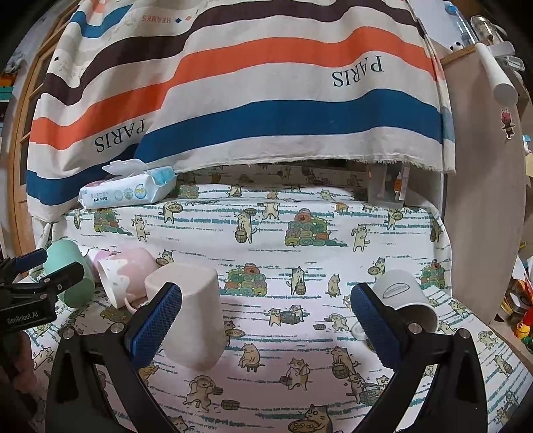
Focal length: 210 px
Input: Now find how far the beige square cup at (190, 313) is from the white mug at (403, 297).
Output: Looks like 22.3 centimetres.
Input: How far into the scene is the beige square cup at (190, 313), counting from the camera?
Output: About 15.8 centimetres from the camera.
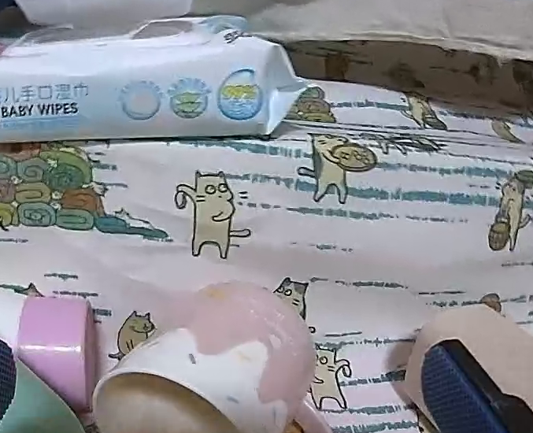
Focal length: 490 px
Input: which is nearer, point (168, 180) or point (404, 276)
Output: Point (168, 180).
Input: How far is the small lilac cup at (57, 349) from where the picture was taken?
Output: Depth: 22.1 centimetres.
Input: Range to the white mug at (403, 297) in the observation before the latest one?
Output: About 18.2 centimetres.
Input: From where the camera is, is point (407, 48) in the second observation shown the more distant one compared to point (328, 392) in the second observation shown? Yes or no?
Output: yes
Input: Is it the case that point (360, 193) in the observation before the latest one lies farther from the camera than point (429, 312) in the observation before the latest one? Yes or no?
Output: yes
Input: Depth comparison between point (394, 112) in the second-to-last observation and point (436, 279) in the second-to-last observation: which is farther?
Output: point (436, 279) in the second-to-last observation
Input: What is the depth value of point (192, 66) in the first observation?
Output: About 28.8 centimetres.
